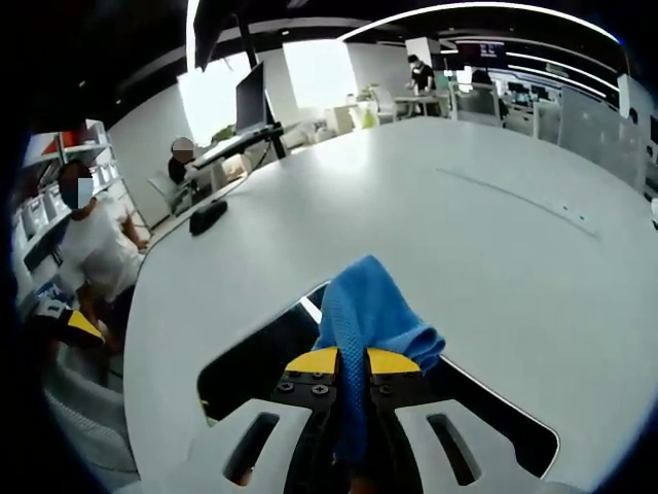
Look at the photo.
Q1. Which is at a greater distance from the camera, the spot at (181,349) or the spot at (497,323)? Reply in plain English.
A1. It would be the spot at (181,349).

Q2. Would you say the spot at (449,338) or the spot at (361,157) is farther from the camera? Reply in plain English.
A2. I think the spot at (361,157).

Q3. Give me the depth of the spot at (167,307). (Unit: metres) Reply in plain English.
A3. Around 0.203 m.

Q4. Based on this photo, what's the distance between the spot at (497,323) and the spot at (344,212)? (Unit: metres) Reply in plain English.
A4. 0.211 m

